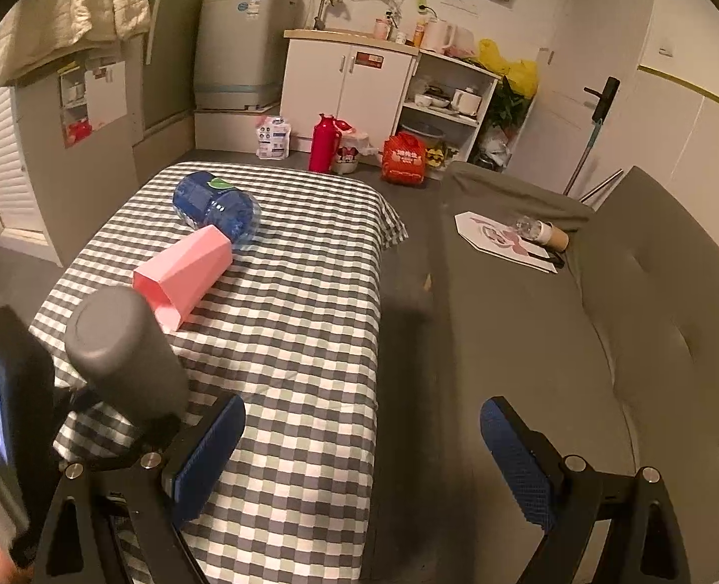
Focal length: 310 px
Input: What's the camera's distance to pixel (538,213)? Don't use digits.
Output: Nine hundred nine millimetres.
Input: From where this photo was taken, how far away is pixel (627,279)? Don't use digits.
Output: Six hundred fourteen millimetres.
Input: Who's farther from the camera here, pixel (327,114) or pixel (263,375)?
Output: Pixel (327,114).
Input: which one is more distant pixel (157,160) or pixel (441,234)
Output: Pixel (157,160).
